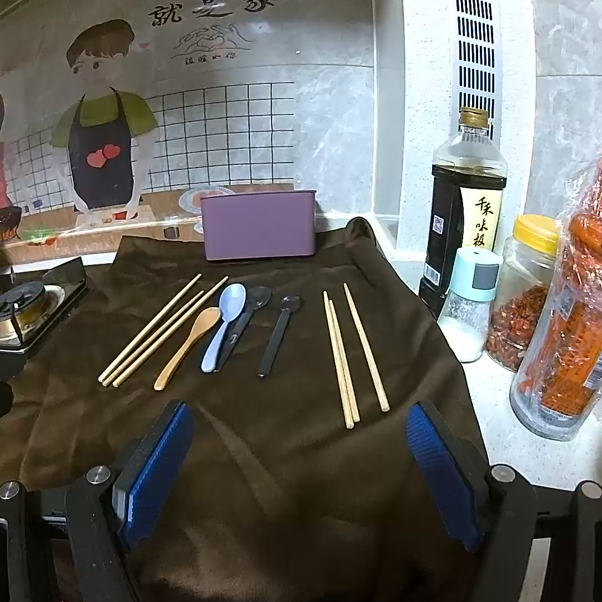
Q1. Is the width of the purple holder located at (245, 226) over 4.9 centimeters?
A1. yes

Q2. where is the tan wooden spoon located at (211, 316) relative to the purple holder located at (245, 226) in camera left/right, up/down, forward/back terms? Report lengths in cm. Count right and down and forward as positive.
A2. [-2.2, +14.2, -11.5]

